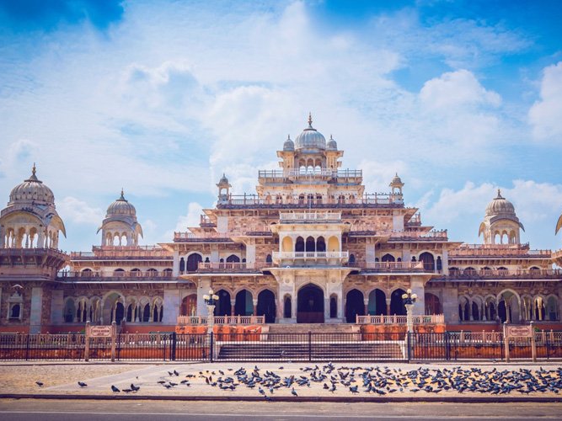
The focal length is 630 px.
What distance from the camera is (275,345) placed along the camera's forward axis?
30110 mm

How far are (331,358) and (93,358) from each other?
10824mm

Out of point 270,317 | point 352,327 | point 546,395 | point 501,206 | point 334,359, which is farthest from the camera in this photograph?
point 501,206

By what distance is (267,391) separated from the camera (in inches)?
672

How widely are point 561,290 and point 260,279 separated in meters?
23.5

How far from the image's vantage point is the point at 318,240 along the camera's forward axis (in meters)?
45.3

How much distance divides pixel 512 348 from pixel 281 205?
2531 cm

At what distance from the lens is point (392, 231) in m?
48.0

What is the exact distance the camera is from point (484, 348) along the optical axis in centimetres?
2828

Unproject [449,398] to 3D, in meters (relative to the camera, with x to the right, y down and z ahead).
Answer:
(4.25, 4.75, 15.70)

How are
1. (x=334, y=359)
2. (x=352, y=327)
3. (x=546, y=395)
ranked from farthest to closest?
(x=352, y=327) → (x=334, y=359) → (x=546, y=395)

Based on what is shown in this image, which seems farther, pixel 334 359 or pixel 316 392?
pixel 334 359

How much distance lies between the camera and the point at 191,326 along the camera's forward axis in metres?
39.8

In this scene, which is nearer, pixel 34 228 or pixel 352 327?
pixel 352 327

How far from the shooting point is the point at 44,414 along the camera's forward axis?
46.3 feet

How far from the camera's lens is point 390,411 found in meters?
14.4

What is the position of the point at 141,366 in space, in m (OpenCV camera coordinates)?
(-5.53, 6.19, 25.24)

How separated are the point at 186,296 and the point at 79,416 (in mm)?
36025

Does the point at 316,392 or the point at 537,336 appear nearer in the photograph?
the point at 316,392

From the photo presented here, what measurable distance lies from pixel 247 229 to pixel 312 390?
3303 cm

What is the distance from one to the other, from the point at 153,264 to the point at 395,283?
72.8ft

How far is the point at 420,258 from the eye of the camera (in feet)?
157

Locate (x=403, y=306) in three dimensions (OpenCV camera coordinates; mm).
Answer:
(8891, 6962, 45431)
